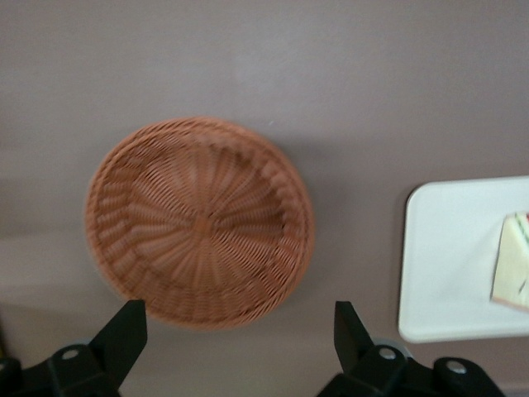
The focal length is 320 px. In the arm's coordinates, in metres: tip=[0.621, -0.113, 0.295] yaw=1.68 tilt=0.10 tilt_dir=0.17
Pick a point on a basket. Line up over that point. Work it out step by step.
Basket: at (198, 224)
Where the gripper would land: (255, 186)
Gap right in the image ≈ -0.081 m
Gap up in the image ≈ -0.056 m
Image right, in the arm's axes = (cos(yaw), sin(yaw)) = (cos(1.68), sin(1.68)) = (-0.109, 0.994)
Image up, in the arm's axes = (-sin(yaw), cos(yaw)) = (-0.994, -0.109)
Move = gap right × image right + gap up × image up = -0.081 × (-0.109, 0.994) + (-0.056) × (-0.994, -0.109) = (0.064, -0.074) m
Goal = tip + move = (0.621, -0.113) + (0.064, -0.074) = (0.685, -0.187) m
Length of the move = √(0.064² + (-0.074)²) = 0.098 m
Already lined up (within 0.02 m)? 0.098 ≥ 0.02, so no
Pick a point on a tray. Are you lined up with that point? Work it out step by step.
Tray: at (450, 265)
Where the gripper would land: (255, 186)
Gap right in the image ≈ 0.298 m
Gap up in the image ≈ -0.131 m
Image right, in the arm's axes = (cos(yaw), sin(yaw)) = (cos(1.68), sin(1.68)) = (-0.109, 0.994)
Image up, in the arm's axes = (-sin(yaw), cos(yaw)) = (-0.994, -0.109)
Move = gap right × image right + gap up × image up = 0.298 × (-0.109, 0.994) + (-0.131) × (-0.994, -0.109) = (0.098, 0.310) m
Goal = tip + move = (0.621, -0.113) + (0.098, 0.310) = (0.719, 0.197) m
Length of the move = √(0.098² + 0.310²) = 0.325 m
Lined up (within 0.02 m)? 0.325 ≥ 0.02, so no
